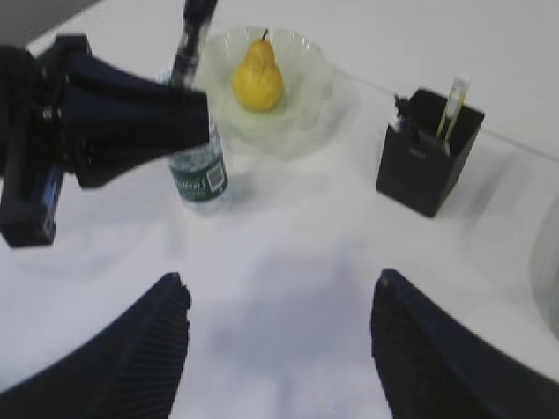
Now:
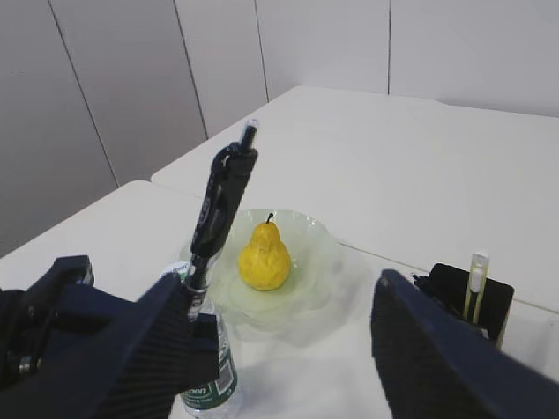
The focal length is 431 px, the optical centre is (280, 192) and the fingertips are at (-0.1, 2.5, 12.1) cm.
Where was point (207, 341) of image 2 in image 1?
[199, 111]
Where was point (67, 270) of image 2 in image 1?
[69, 47]
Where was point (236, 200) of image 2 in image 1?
out of view
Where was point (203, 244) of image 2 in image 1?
[194, 13]
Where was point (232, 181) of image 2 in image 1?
out of view
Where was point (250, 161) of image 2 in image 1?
out of view
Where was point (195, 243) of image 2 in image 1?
[186, 10]
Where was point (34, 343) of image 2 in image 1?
[52, 99]
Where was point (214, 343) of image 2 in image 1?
[205, 115]
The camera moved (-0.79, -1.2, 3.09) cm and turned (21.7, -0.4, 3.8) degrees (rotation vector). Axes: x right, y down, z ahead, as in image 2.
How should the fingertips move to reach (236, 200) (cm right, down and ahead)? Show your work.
In image 1: out of view, so can't triangulate
Depth by eye ~ 17.0 cm
Right of the camera = (x - centre x) * depth / focal length = (236 - 280) * 17.0 / 431 = -1.7 cm
Down from the camera = (y - centre y) * depth / focal length = (200 - 192) * 17.0 / 431 = 0.3 cm
Offset = (right, down, depth) - fingertips = (-1.7, 0.3, 17.0) - (-0.1, 2.5, 12.1) = (-1.6, -2.2, 4.9) cm
If I closed now, would that point be between the fingertips? no
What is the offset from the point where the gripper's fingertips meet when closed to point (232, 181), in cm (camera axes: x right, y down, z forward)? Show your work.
In image 1: out of view, so can't triangulate
Depth by eye ~ 16.3 cm
Right of the camera = (x - centre x) * depth / focal length = (232 - 280) * 16.3 / 431 = -1.8 cm
Down from the camera = (y - centre y) * depth / focal length = (181 - 192) * 16.3 / 431 = -0.4 cm
Offset = (right, down, depth) - fingertips = (-1.8, -0.4, 16.3) - (-0.1, 2.5, 12.1) = (-1.7, -2.9, 4.2) cm
If I closed now, would that point be between the fingertips? no
